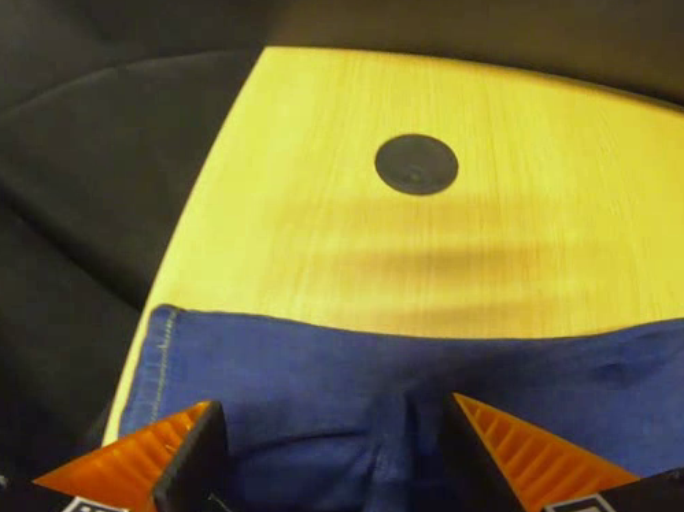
**Question:** In three-dimensional space, how far apart are the spot at pixel (222, 158) and the spot at pixel (640, 192)?
Options: 31.6 centimeters | 45.4 centimeters | 22.0 centimeters | 65.1 centimeters
**Answer:** 31.6 centimeters

**Question:** What's the distance between the spot at pixel (664, 201) and the spot at pixel (410, 108)?
Options: 13.7 centimeters | 21.9 centimeters
**Answer:** 21.9 centimeters

**Question:** Straight-line distance, the spot at pixel (385, 330) to the spot at pixel (306, 371)?
Options: 2.4 centimeters | 5.3 centimeters
**Answer:** 5.3 centimeters

**Question:** How far does the camera sit from the spot at pixel (664, 201)?
Options: 18.5 centimeters | 27.2 centimeters | 40.0 centimeters
**Answer:** 27.2 centimeters

**Question:** i need the depth for the spot at pixel (385, 330)
Options: 11.8 centimeters | 23.4 centimeters
**Answer:** 23.4 centimeters

**Question:** Does the spot at pixel (222, 158) fall at a range of less than 20 centimeters from the camera?
Options: No | Yes
**Answer:** No

